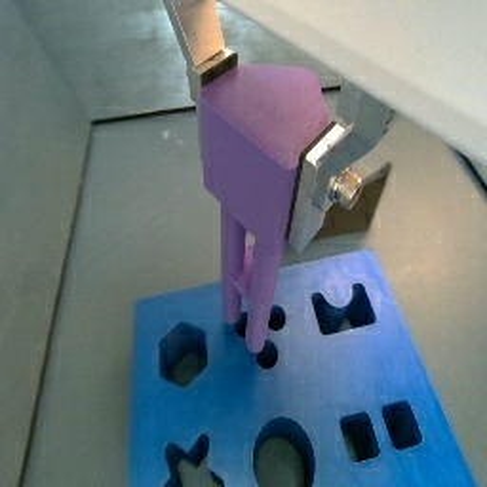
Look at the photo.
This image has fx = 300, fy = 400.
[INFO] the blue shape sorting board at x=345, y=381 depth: 228 mm.
